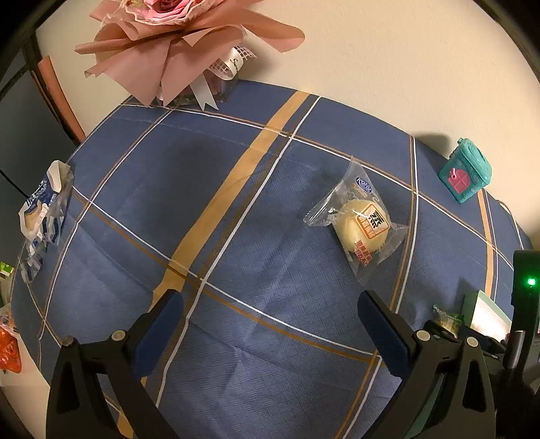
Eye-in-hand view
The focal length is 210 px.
measured depth of pixel 345,131:
28.9 cm
far object pixel 367,276 vs pixel 255,194:
pixel 255,194
depth to pixel 152,255:
20.3 cm
true distance pixel 152,255 to pixel 367,276:
23.5 cm
pixel 151,94 distance to camera:
20.7 cm
pixel 146,232 z-depth:
21.3 cm
